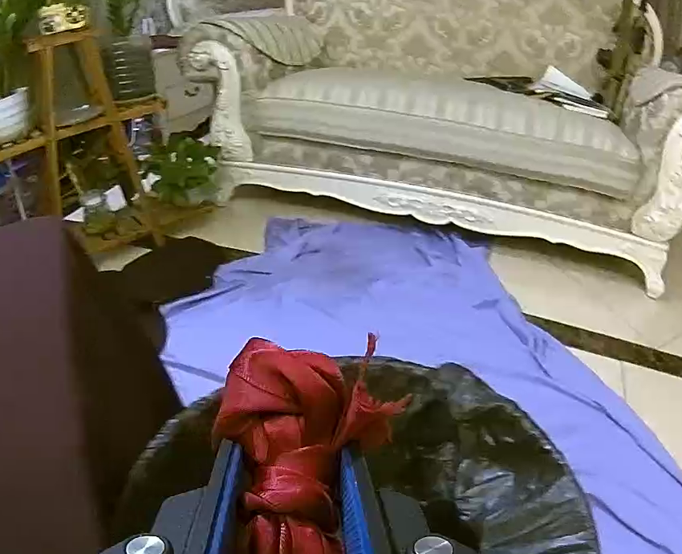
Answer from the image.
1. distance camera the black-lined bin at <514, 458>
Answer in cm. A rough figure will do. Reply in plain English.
Relative to the camera, the black-lined bin at <514, 458> sits at a depth of 29 cm.
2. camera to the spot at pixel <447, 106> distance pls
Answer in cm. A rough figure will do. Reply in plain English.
Along the camera's viewing axis, the spot at pixel <447, 106> is 142 cm out.
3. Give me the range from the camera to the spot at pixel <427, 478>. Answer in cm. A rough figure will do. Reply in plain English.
Looking through the camera, the spot at pixel <427, 478> is about 33 cm away.
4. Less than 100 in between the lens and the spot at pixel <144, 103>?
yes
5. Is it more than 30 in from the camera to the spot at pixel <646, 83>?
yes
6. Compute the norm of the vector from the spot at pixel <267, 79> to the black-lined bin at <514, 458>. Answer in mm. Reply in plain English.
The distance from the spot at pixel <267, 79> to the black-lined bin at <514, 458> is 1594 mm.
